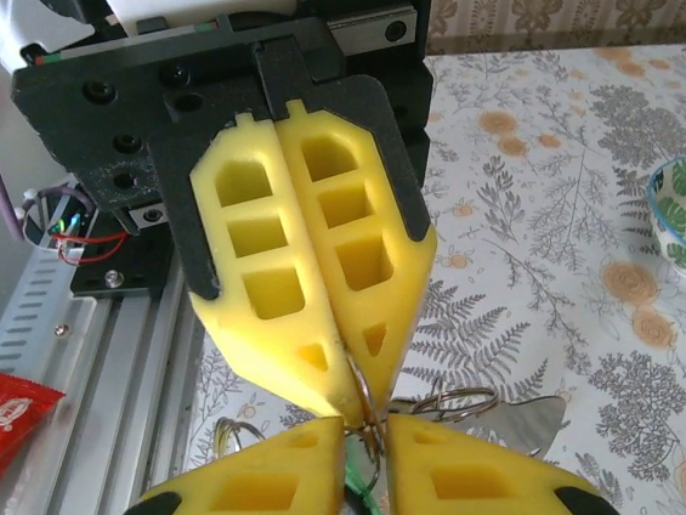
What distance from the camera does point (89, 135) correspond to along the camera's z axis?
11.2 cm

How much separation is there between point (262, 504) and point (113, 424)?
278 mm

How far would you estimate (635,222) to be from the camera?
1.282 feet

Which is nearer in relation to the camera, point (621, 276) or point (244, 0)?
point (244, 0)

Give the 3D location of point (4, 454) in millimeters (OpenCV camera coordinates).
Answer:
(-197, 115, 281)

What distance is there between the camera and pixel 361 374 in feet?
0.29

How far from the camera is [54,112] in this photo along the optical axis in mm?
105

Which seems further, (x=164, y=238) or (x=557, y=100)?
(x=557, y=100)

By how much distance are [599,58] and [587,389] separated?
446mm

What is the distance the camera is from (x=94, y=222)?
0.41 m

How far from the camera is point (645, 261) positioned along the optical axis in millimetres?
364

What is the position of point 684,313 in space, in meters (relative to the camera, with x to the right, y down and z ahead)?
(0.249, 0.041, 0.333)

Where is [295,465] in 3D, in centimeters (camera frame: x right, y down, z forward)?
(-0.7, 3.1, 7.1)

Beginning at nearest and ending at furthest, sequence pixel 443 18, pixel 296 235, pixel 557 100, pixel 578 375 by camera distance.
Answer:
pixel 296 235 → pixel 578 375 → pixel 557 100 → pixel 443 18

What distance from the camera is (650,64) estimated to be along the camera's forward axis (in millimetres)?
549

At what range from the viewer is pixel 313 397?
90 mm

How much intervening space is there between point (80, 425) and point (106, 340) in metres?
0.06

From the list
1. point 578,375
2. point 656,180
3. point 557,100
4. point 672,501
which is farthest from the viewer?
point 557,100

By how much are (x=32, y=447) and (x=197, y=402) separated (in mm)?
101

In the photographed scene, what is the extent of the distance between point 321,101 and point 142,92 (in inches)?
1.60

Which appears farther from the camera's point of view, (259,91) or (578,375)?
(578,375)

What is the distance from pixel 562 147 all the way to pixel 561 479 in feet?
1.50

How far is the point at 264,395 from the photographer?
1.026ft
